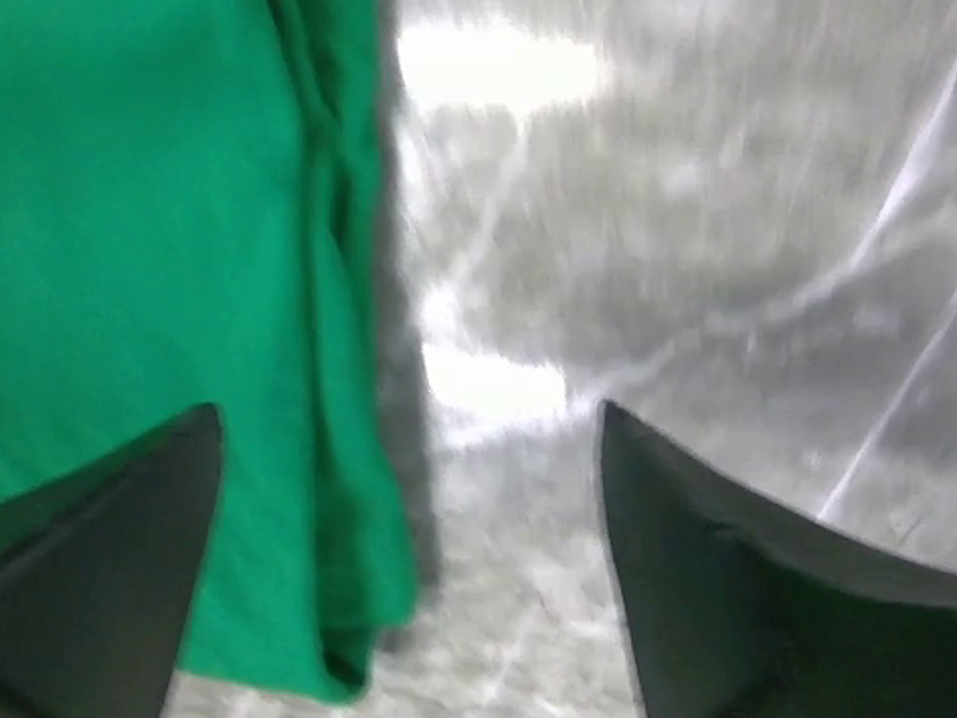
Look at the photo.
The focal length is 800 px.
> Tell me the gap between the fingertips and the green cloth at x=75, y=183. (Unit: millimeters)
about 116 millimeters
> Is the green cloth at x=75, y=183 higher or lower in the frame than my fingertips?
higher
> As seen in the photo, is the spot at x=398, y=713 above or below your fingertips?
below
